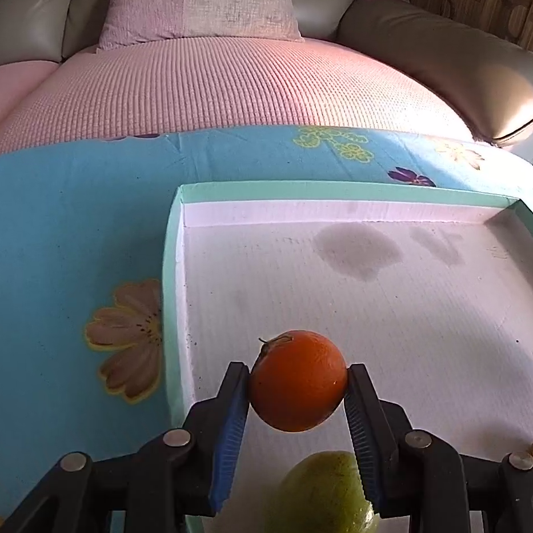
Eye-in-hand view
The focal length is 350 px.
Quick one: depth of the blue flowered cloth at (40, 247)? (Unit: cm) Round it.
approx. 18 cm

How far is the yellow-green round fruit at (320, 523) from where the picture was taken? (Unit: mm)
approx. 89 mm

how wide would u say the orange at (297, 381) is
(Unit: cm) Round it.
approx. 3 cm

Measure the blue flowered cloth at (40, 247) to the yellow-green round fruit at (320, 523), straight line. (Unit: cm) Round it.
approx. 22 cm

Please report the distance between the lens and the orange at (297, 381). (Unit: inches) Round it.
approx. 4 in

